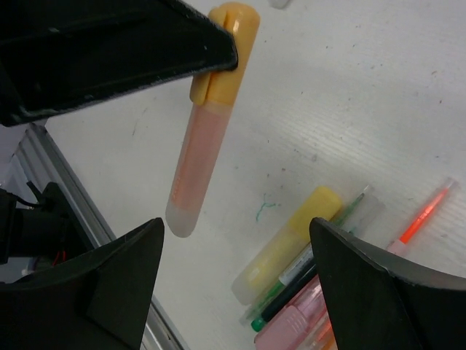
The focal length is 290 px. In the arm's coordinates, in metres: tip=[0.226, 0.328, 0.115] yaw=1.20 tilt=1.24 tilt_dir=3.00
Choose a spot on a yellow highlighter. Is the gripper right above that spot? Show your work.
Yellow highlighter: pixel (285, 247)
Spot straight below the gripper: (297, 230)
Gap right in the picture: about -0.011 m
Gap up in the picture: about -0.012 m
Picture right, in the arm's axes = (cos(yaw), sin(yaw)) = (cos(1.20), sin(1.20)) = (0.362, 0.932)
Picture up, in the arm's axes = (-sin(yaw), cos(yaw)) = (-0.932, 0.362)
Move = gap right * picture right + gap up * picture up = -0.011 * (0.362, 0.932) + (-0.012) * (-0.932, 0.362) = (0.007, -0.015) m
New position = tip + move = (0.226, 0.328) + (0.007, -0.015) = (0.233, 0.313) m
Distance to move = sqrt(0.007^2 + (-0.015)^2) = 0.017 m
Lined up (within 0.02 m)? 0.017 < 0.02, so yes
